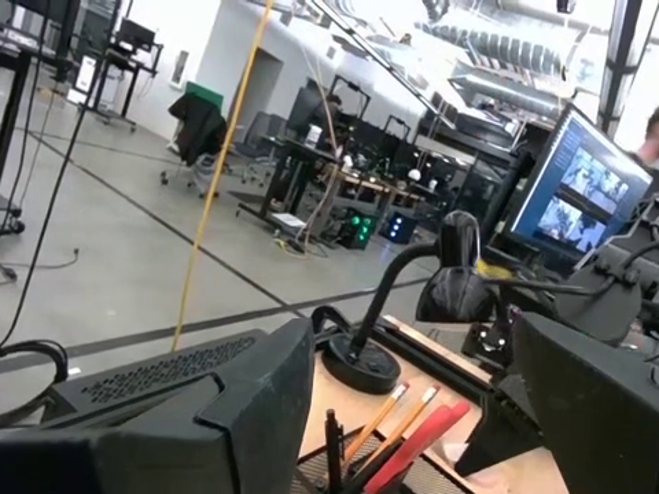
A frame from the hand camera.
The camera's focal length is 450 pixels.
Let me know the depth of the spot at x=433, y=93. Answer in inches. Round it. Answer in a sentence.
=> The spot at x=433, y=93 has a depth from the camera of 199 inches.
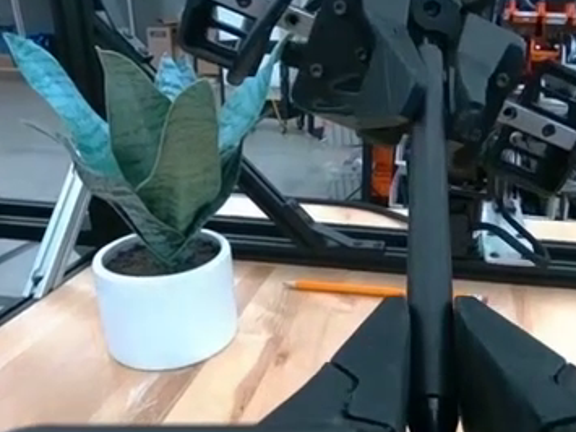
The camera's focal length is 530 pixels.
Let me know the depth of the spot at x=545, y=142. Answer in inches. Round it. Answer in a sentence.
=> The spot at x=545, y=142 has a depth from the camera of 9 inches.
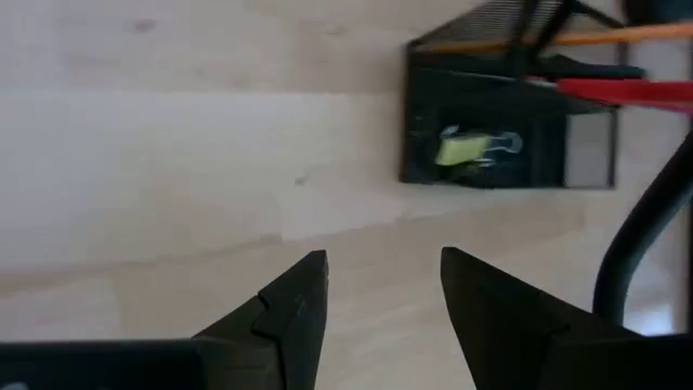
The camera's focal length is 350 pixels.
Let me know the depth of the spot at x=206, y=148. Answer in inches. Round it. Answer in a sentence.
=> The spot at x=206, y=148 has a depth from the camera of 8 inches.
